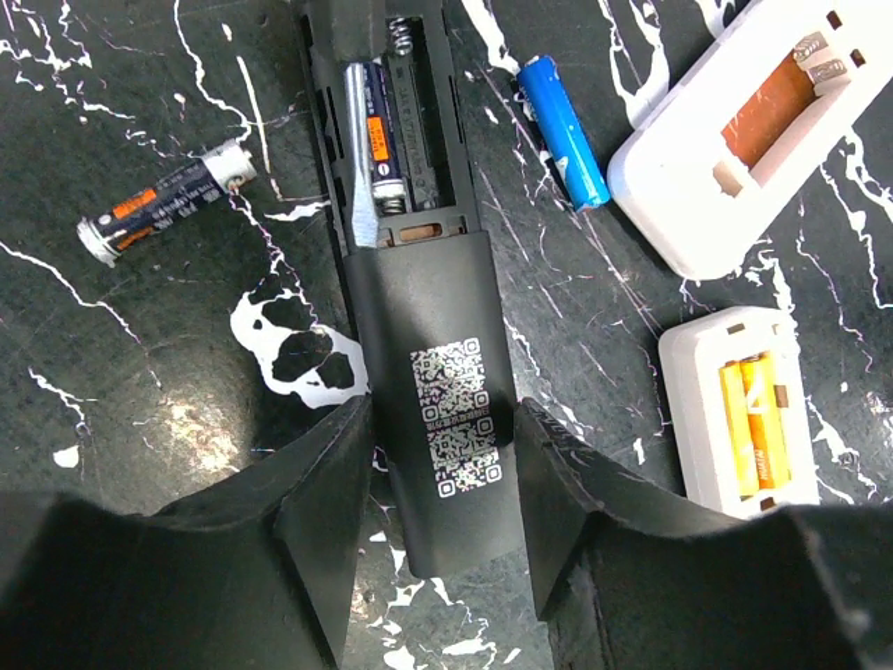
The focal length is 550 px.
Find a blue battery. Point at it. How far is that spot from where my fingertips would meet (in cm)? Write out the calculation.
Where the fingertips would meet: at (441, 410), depth ≈ 14.9 cm
Blue battery: at (537, 77), depth ≈ 14.7 cm
Ahead = object depth - fingertip depth = 14.7 - 14.9 = -0.2 cm
Right of the fingertips ≈ 2.6 cm
Down from the fingertips ≈ -9.0 cm
Total distance = √(ahead² + right² + down²) = √((-0.2)² + 2.6² + (-9.0)²) = 9.4 cm
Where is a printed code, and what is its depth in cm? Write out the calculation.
Pixel: (454, 398)
Edges: (444, 345), (471, 489)
Size in pixels = √((471 - 444)² + (489 - 345)²) = 147 px
Real size ≈ 3.9 cm
Depth = focal length · real size / size in pixels = 550 · 3.9 / 147 = 14.6 cm
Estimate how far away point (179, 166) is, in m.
0.134
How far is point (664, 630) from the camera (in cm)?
5.5
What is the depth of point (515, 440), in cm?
14.7
